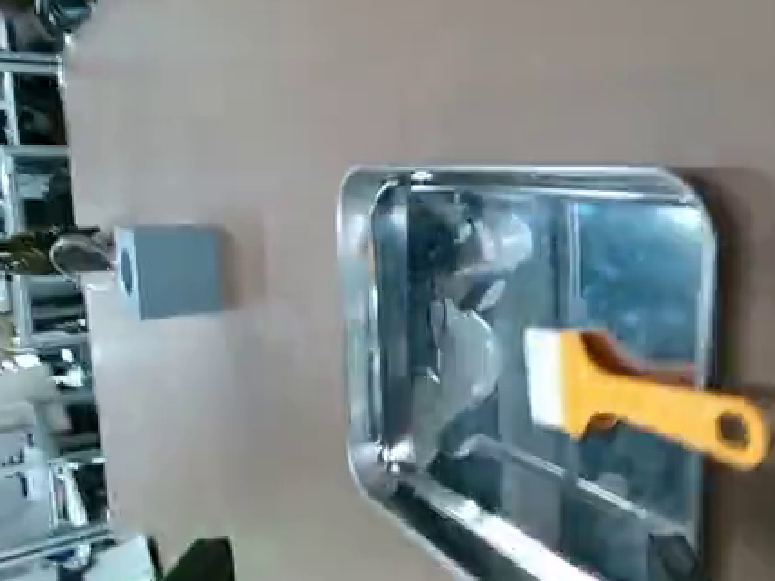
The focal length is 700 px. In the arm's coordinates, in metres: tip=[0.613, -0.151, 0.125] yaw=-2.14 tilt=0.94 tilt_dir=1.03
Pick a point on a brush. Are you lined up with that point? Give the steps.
Brush: pixel (582, 379)
Spot straight below the gripper: (713, 447)
Offset right in the image: about -0.077 m
Offset up in the image: about 0.002 m
Image right, in the arm's axes = (cos(yaw), sin(yaw)) = (cos(-2.14), sin(-2.14)) = (-0.539, -0.842)
Image up, in the arm's axes = (-sin(yaw), cos(yaw)) = (0.842, -0.539)
Move = offset right * image right + offset up * image up = -0.077 * (-0.539, -0.842) + 0.002 * (0.842, -0.539) = (0.043, 0.064) m
Target = tip + move = (0.613, -0.151) + (0.043, 0.064) = (0.656, -0.087) m
Length of the move = sqrt(0.043^2 + 0.064^2) = 0.077 m
Lined up (within 0.02 m)? 0.077 >= 0.02, so no
